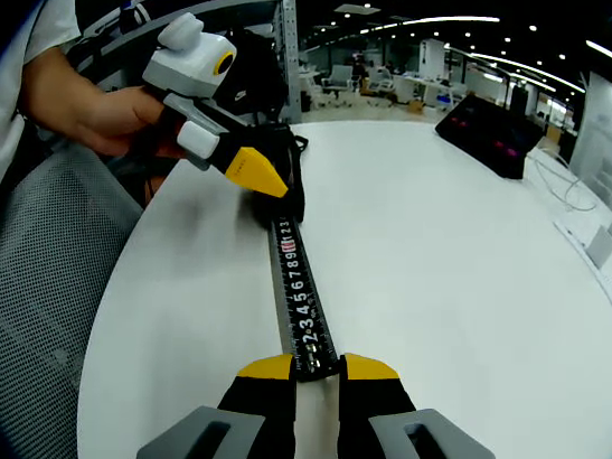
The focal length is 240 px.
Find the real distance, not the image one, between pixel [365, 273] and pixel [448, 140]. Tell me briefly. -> Pixel [365, 273] and pixel [448, 140] sit about 0.427 meters from each other.
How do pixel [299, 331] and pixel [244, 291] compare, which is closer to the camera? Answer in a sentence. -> Measured from the camera, the closer of pixel [299, 331] and pixel [244, 291] is pixel [299, 331].
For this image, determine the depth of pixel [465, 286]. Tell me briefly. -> Measured from the camera, pixel [465, 286] is 0.161 meters away.
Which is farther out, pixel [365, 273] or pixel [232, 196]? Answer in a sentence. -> Of the pair pixel [365, 273] and pixel [232, 196], the one farther out is pixel [232, 196].
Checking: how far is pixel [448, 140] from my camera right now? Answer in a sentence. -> The distance between the camera and pixel [448, 140] comes out to 0.428 meters.
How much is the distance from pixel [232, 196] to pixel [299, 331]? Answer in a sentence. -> The real-world distance between pixel [232, 196] and pixel [299, 331] is approximately 0.222 meters.
